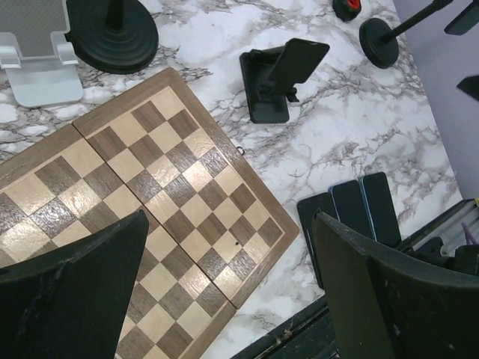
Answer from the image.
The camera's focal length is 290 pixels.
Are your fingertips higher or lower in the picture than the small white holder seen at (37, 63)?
Lower

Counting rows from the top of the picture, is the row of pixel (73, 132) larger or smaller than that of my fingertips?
Smaller

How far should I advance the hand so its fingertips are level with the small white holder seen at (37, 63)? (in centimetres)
Approx. 21.0 centimetres

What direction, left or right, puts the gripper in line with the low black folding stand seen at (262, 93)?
Right

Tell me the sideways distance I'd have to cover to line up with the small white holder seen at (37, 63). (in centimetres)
20.8 centimetres to the left

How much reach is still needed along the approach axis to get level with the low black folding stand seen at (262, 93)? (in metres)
Approx. 0.292 metres

